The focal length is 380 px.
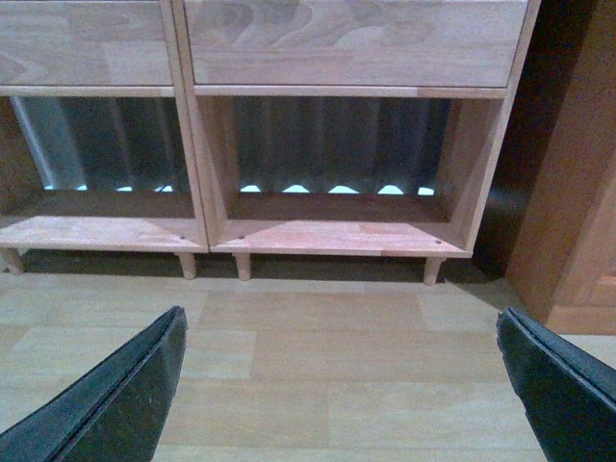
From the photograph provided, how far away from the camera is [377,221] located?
3.170 feet

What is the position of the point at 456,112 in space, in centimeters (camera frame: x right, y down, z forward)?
(35.0, -29.1, 89.9)

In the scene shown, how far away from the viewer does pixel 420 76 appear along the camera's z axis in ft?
2.161

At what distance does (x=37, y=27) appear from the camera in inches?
25.26

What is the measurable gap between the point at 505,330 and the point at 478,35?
2.207 feet

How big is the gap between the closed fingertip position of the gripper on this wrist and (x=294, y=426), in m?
0.616

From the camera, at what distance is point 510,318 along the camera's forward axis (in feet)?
0.315

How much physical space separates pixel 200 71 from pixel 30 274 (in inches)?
26.28

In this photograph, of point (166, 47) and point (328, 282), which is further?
point (328, 282)

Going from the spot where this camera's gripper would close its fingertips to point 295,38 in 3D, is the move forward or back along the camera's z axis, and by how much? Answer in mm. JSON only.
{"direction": "forward", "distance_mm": 533}

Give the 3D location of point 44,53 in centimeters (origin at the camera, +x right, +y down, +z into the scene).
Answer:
(-46.0, -31.8, 66.2)

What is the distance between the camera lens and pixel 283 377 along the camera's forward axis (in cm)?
71.7

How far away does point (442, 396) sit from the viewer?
68.9cm

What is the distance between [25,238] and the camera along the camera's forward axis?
0.903 metres

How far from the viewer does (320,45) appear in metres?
0.637

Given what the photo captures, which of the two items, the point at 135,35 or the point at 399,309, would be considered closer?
the point at 135,35

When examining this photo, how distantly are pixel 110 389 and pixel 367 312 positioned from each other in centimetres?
81.5

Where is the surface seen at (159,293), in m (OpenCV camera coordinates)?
(-0.341, 0.132, 0.876)

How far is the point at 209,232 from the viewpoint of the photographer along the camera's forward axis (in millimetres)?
875

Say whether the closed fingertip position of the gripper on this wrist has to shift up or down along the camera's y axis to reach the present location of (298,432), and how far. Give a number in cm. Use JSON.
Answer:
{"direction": "down", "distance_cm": 30.3}

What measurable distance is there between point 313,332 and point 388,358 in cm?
16.1

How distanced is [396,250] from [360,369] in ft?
0.917

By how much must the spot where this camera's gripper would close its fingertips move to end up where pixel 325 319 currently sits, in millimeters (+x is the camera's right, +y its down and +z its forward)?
(30, 159, 735)

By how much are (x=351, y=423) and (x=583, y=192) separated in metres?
0.579

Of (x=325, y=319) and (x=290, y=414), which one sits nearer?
(x=290, y=414)
